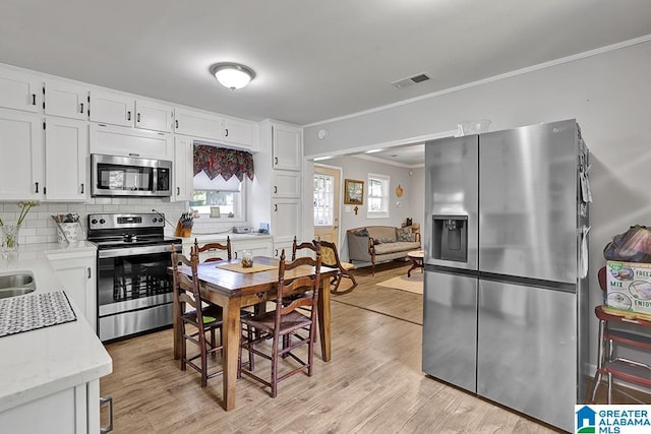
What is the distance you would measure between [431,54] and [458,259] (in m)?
1.59

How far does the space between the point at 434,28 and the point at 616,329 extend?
2480 millimetres

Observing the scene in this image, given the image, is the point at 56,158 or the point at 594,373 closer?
the point at 594,373

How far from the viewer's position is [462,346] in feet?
7.71

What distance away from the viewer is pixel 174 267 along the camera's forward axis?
2602 mm

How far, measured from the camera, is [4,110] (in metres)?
2.85

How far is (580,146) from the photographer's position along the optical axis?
6.70 ft

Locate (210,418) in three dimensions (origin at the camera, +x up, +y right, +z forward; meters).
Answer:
(-1.23, -0.71, 2.06)

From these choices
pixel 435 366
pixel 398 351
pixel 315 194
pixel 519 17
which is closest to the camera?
pixel 519 17

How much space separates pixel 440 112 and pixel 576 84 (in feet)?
3.63

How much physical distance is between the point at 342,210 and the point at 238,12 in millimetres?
4986

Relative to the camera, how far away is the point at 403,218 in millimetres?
8703

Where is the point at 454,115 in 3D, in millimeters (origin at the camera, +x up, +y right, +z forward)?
(994, 1257, 3303)

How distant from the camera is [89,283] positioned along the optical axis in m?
3.03

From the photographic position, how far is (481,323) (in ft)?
7.39

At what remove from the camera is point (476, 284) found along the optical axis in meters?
2.28

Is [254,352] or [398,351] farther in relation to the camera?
[398,351]

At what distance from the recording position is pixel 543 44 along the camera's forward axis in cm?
244

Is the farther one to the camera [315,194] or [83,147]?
[315,194]

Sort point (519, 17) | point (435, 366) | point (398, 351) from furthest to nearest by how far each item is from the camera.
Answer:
point (398, 351), point (435, 366), point (519, 17)

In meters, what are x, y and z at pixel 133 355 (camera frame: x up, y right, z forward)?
(-1.19, -1.65, 2.91)

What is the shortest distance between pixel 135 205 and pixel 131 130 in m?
0.83

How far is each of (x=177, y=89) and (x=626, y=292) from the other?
3963 mm
